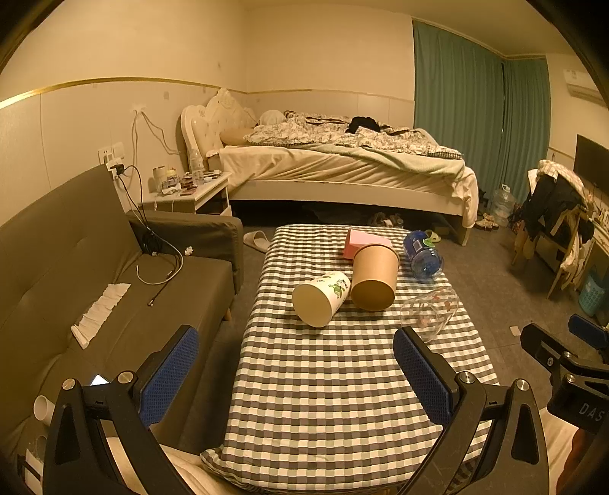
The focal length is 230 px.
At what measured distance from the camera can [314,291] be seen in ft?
1.06

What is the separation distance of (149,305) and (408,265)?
75.3 cm

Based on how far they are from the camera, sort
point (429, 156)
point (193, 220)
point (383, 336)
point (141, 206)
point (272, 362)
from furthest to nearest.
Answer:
point (429, 156) → point (141, 206) → point (193, 220) → point (383, 336) → point (272, 362)

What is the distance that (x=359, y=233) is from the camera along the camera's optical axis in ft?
1.53

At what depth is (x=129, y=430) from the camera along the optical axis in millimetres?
39

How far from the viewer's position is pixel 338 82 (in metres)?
2.16

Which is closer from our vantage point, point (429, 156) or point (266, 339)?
point (266, 339)

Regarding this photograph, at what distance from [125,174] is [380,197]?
4.938 ft

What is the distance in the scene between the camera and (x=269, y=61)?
80.98 inches

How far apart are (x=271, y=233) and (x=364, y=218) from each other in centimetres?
72.0

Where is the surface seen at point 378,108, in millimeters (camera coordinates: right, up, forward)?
(996, 1846, 2268)

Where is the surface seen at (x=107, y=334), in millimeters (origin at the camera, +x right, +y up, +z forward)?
(-583, -227, 523)

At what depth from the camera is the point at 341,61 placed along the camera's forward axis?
78.34 inches

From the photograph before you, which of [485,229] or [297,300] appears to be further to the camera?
[485,229]

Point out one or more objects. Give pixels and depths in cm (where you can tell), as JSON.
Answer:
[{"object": "checked table", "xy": [335, 380], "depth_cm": 27.3}, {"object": "bed", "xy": [342, 171], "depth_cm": 138.4}, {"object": "pink box", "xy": [364, 240]}, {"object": "clear printed glass cup", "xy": [430, 310]}, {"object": "brown paper cup", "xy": [375, 275], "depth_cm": 34.1}, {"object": "grey sofa", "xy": [95, 289], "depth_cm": 63.0}]

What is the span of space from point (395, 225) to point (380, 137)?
71.7 cm

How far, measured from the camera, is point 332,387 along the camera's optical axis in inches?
10.46

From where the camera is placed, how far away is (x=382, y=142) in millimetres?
1441
